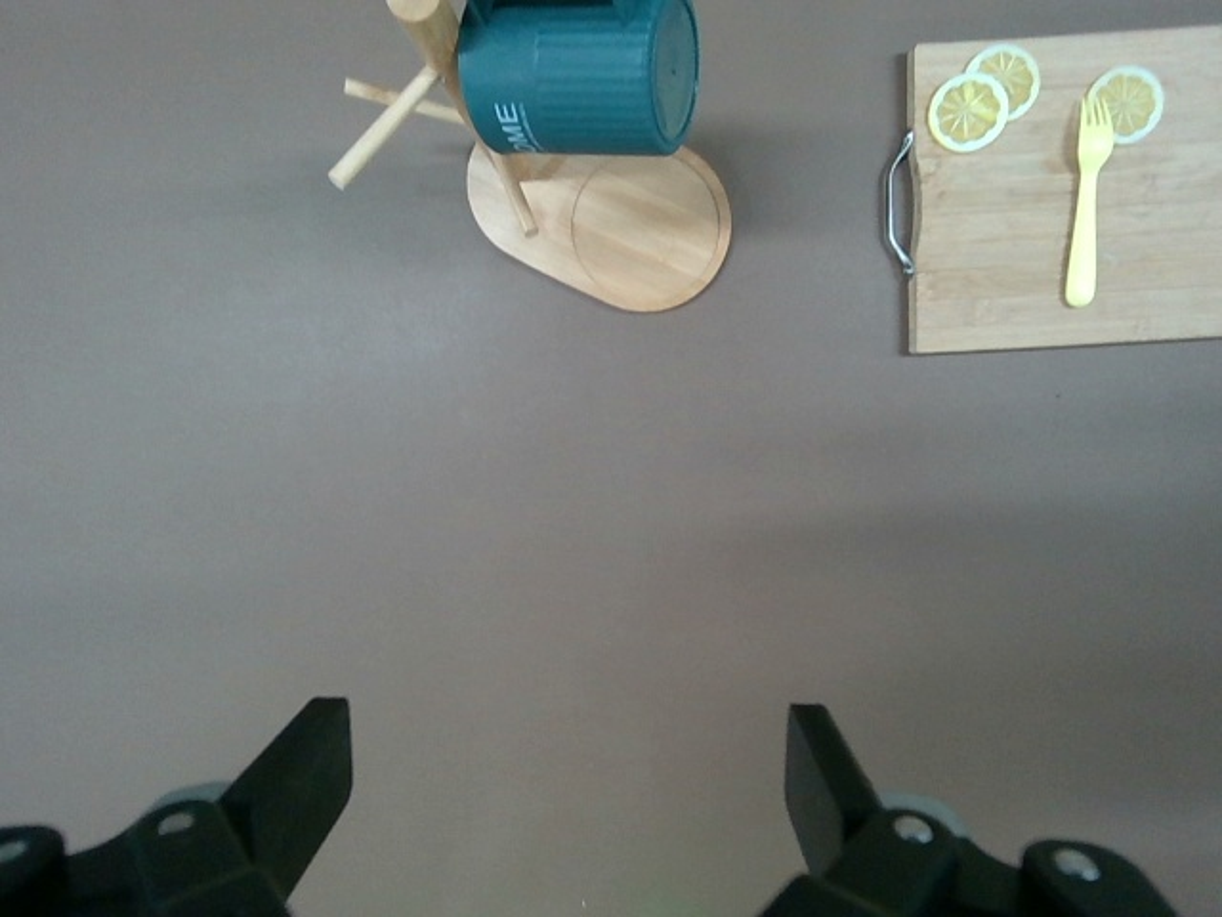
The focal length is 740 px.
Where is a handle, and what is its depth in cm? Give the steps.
Pixel: (1079, 277)
Endpoints: (1080, 306), (1082, 174)
Apparent size = √((1082 - 1080)² + (306 - 174)²) = 132 px
True size ≈ 10.2 cm
Distance = focal length · true size / apparent size = 740 · 10.2 / 132 = 57.2 cm
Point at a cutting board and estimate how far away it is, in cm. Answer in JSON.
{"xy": [995, 205], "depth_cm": 58.6}
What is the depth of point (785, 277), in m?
0.610
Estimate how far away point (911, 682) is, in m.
0.651
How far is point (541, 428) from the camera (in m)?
0.625
